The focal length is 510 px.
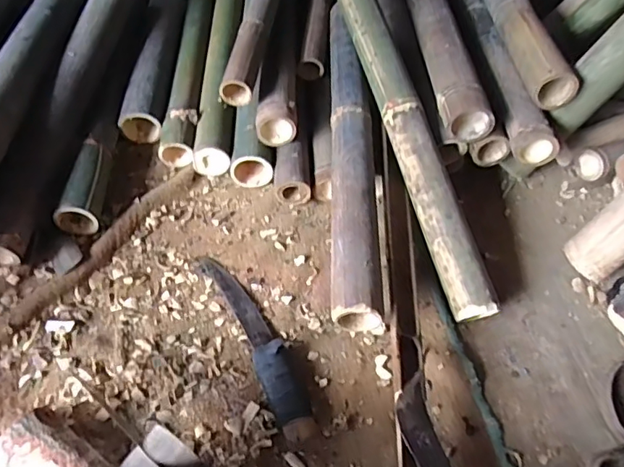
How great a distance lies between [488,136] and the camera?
759 mm

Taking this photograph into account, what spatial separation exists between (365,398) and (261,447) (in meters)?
0.14

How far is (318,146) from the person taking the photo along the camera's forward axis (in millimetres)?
827

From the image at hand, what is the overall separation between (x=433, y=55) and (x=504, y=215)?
0.28 metres

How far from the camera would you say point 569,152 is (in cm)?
85.0

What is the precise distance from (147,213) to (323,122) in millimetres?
317

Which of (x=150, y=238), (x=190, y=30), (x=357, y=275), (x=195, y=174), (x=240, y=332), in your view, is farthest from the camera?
(x=190, y=30)

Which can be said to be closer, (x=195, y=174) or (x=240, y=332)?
(x=240, y=332)

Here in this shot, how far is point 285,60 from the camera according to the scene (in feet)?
2.81

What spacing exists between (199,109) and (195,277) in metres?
0.30

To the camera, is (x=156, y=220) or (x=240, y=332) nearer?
(x=240, y=332)

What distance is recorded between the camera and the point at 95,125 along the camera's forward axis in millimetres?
792

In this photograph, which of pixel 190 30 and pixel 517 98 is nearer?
pixel 517 98

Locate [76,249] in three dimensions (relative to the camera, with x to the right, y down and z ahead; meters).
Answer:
(-0.329, 0.022, 0.705)

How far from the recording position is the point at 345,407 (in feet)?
2.10

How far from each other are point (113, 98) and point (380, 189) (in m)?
0.47

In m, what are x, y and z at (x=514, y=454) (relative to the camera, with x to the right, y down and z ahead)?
(0.237, 0.259, 0.625)

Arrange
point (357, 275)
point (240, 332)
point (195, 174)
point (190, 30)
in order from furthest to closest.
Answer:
point (190, 30) > point (195, 174) > point (240, 332) > point (357, 275)

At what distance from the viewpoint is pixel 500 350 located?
70.2 centimetres

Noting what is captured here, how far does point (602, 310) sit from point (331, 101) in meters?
0.50

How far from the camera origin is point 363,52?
81.7 cm

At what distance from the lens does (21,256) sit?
2.218ft

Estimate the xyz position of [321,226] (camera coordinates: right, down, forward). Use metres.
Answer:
(0.014, -0.011, 0.794)
